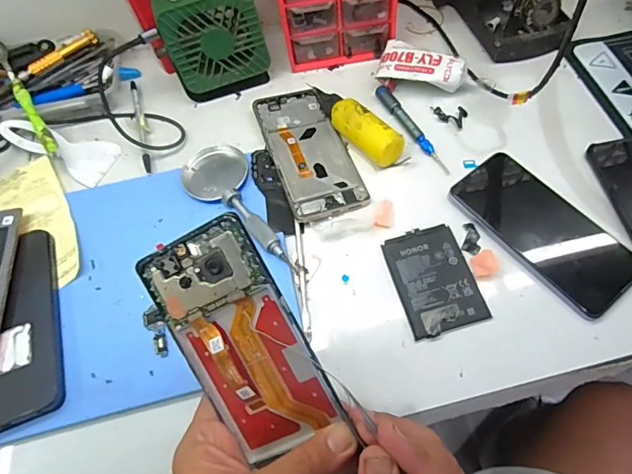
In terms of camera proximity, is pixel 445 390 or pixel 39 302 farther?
pixel 39 302

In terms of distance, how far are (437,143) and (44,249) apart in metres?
0.383

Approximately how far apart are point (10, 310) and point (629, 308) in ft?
1.660

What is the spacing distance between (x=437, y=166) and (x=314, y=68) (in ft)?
0.649

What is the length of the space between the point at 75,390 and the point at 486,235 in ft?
1.186

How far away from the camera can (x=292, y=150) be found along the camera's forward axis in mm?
455

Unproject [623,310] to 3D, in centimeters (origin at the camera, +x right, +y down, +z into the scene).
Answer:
(25.1, 6.0, 34.9)

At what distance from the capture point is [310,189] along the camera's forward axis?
1.410 feet

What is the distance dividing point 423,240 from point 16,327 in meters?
0.344

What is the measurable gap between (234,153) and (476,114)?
0.257 meters

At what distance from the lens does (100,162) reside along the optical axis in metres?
0.480

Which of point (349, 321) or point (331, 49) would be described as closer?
point (349, 321)

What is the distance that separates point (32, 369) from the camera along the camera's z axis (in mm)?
360

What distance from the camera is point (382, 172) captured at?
44.1cm

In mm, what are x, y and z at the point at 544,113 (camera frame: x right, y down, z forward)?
(243, -131, 453)

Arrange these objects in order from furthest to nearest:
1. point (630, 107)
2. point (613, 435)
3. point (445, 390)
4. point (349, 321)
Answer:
point (613, 435) → point (630, 107) → point (349, 321) → point (445, 390)

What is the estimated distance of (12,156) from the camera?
19.40 inches

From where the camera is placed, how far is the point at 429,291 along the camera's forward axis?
14.61 inches

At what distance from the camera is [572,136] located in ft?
1.428

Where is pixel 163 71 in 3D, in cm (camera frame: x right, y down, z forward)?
(-18.0, -19.8, 54.1)

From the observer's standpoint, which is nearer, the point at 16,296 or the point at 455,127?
the point at 16,296

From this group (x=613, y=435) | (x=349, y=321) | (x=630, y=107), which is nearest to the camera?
(x=349, y=321)

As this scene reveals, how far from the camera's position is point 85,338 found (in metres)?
0.379
